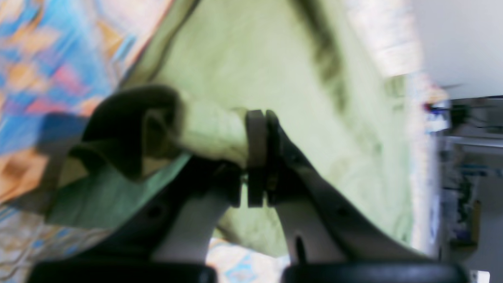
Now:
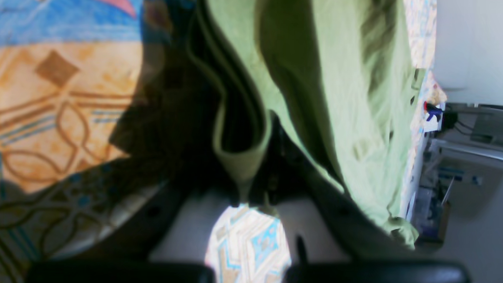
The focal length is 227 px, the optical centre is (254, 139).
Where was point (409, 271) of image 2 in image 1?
on the gripper
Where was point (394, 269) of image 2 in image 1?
on the gripper
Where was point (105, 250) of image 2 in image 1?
on the gripper
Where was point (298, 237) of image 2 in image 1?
on the gripper
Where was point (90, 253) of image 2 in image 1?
on the gripper
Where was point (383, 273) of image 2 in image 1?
on the gripper
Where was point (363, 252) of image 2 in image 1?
on the gripper
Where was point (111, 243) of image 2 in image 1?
on the gripper
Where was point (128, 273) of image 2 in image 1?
on the gripper
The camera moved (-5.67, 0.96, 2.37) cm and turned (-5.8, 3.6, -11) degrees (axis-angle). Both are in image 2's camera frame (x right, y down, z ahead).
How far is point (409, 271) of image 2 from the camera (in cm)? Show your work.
In image 1: it moves with the camera, so can't triangulate
Depth: about 4.2 cm
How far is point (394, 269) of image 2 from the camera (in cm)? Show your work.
In image 1: it moves with the camera, so can't triangulate
Depth: about 4.2 cm
